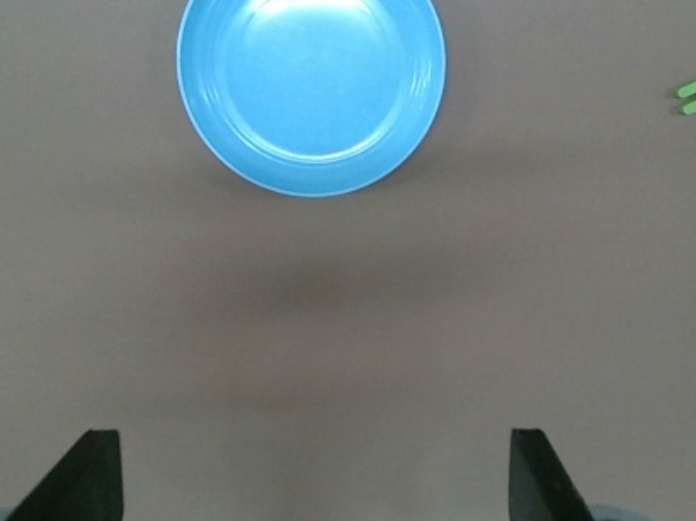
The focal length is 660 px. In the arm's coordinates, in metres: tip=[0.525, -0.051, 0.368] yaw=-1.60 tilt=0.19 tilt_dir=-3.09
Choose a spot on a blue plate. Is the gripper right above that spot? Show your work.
Blue plate: at (310, 50)
Going straight down, the gripper lands at: (337, 144)
Offset right in the picture ≈ -0.019 m
Offset up in the picture ≈ 0.072 m
Picture right, in the arm's axes = (cos(yaw), sin(yaw)) = (cos(-1.60), sin(-1.60)) = (-0.029, -1.000)
Picture up, in the arm's axes = (-sin(yaw), cos(yaw)) = (1.000, -0.029)
Move = offset right * picture right + offset up * picture up = -0.019 * (-0.029, -1.000) + 0.072 * (1.000, -0.029) = (0.073, 0.017) m
Target = tip + move = (0.525, -0.051) + (0.073, 0.017) = (0.598, -0.034) m
Distance to move = sqrt(0.073^2 + 0.017^2) = 0.075 m
Lined up (within 0.02 m)? 0.075 >= 0.02, so no
